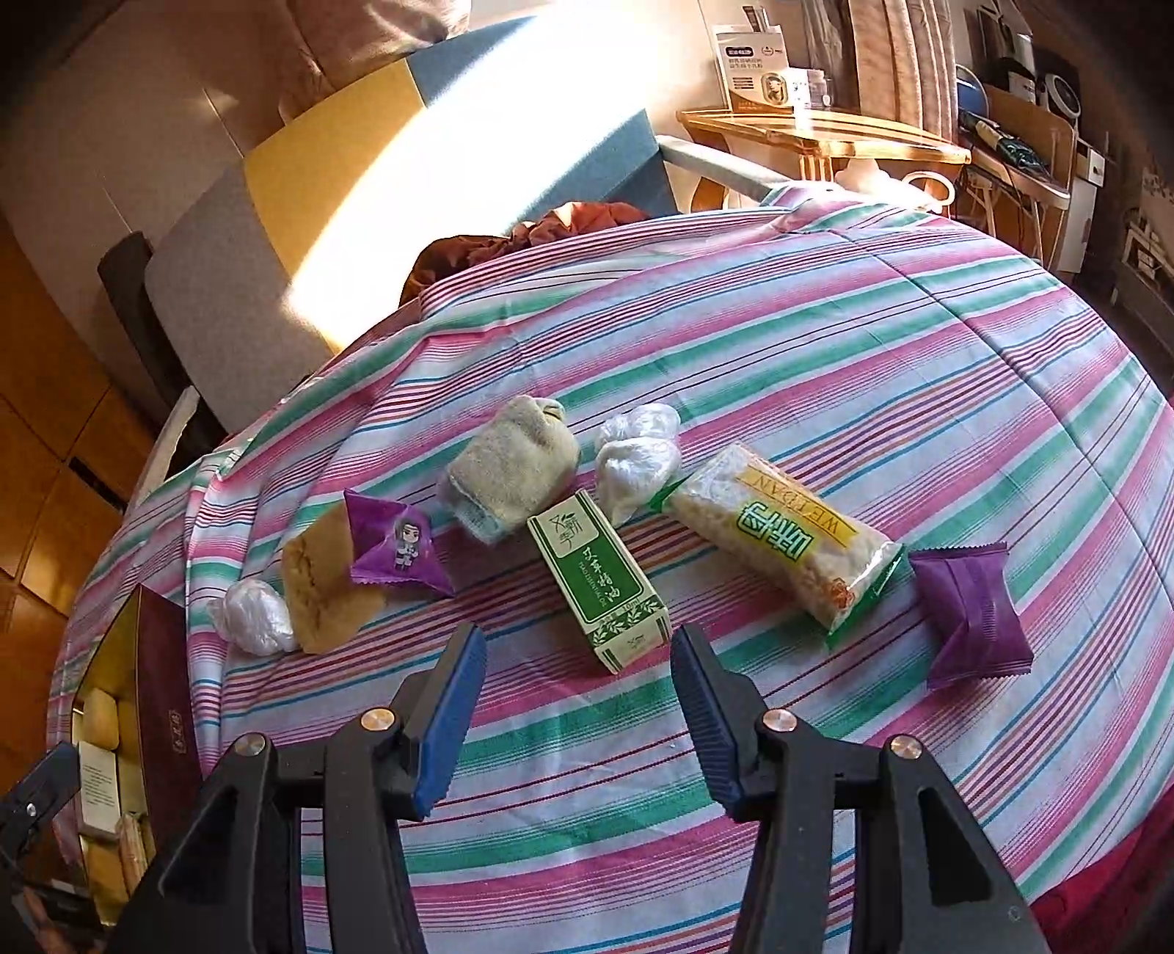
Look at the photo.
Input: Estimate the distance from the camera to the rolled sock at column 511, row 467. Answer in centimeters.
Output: 20.9 centimeters
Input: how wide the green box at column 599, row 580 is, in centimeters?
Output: 3.2 centimeters
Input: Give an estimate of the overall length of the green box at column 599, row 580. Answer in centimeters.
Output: 7.5 centimeters
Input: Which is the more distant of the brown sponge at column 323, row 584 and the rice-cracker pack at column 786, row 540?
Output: the brown sponge
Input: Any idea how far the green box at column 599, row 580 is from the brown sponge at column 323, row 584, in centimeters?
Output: 14.7 centimeters
